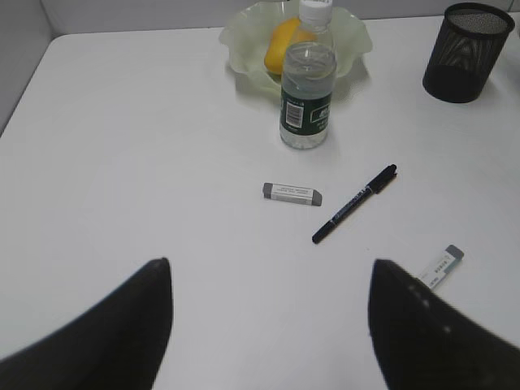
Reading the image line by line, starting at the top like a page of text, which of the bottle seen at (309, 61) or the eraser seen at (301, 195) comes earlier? The bottle
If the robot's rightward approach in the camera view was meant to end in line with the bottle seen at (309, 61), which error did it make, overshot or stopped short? Stopped short
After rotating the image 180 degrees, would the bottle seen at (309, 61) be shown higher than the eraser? No
